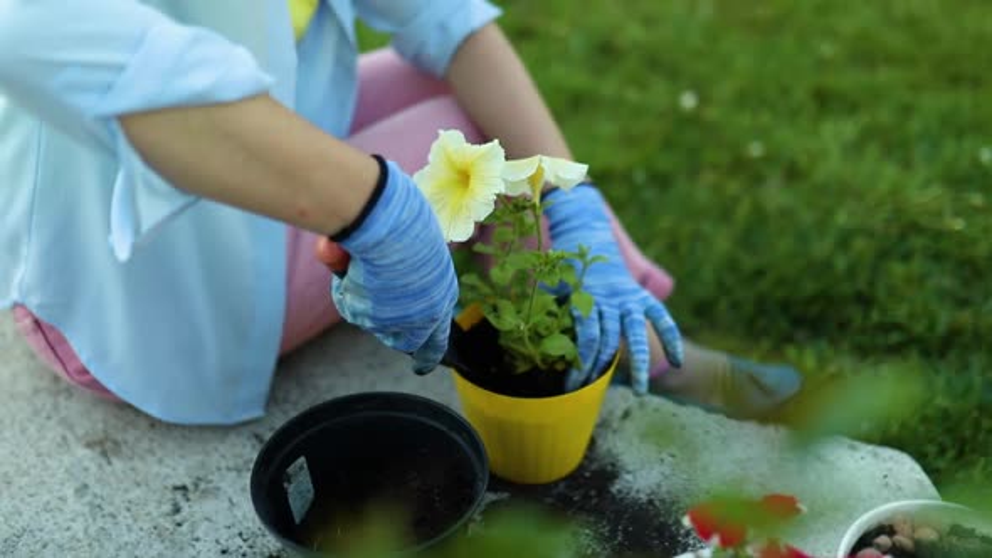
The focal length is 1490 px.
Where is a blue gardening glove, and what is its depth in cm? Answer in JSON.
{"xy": [399, 271], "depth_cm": 102.4}
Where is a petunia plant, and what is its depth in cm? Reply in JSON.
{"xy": [510, 247], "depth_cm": 115.4}
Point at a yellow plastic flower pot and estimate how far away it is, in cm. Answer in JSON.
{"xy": [533, 429], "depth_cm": 116.7}
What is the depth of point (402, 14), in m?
1.314
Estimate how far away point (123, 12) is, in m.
0.950
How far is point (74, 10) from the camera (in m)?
0.942
